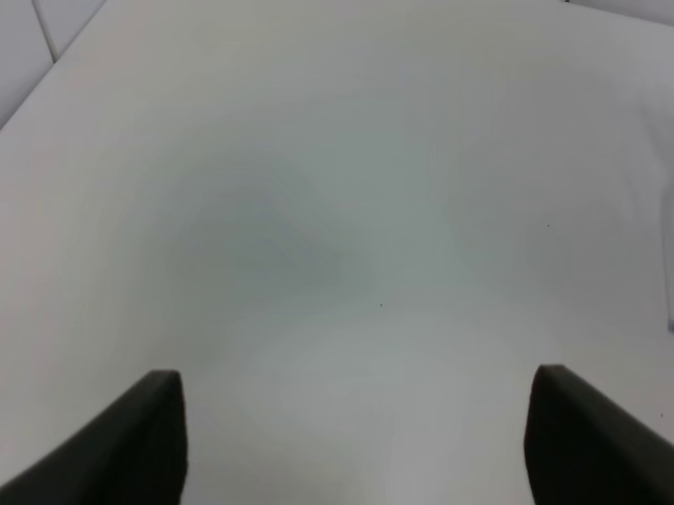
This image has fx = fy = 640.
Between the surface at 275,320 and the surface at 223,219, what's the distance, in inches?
Close to 3.5 inches.
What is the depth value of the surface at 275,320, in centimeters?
Looks like 38.9 centimeters.
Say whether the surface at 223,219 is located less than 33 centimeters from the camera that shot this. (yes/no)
No
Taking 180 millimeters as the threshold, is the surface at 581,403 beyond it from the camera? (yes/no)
No
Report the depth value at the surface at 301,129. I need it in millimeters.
Its depth is about 500 millimeters.
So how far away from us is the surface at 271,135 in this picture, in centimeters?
Roughly 49.4 centimeters.
